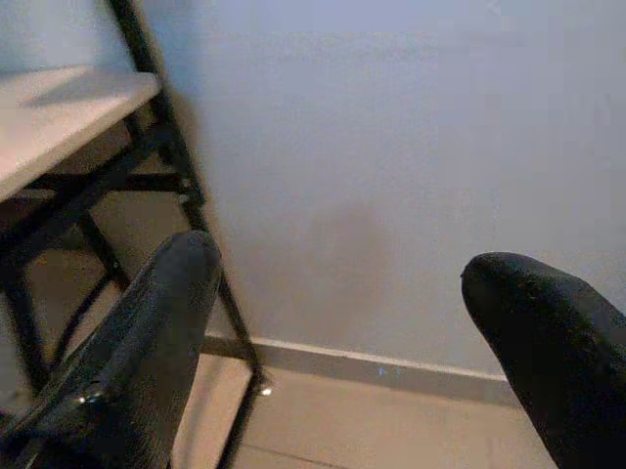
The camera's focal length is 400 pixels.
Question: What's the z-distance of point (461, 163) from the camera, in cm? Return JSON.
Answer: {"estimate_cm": 48.6}

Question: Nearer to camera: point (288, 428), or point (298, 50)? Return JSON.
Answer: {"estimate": "point (298, 50)"}

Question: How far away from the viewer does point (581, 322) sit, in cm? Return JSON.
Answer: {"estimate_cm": 6.5}

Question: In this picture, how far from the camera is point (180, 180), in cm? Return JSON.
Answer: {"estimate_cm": 53.6}

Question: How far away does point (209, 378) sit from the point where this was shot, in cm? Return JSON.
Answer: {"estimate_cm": 86.6}

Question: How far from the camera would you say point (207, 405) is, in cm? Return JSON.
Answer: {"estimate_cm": 82.5}

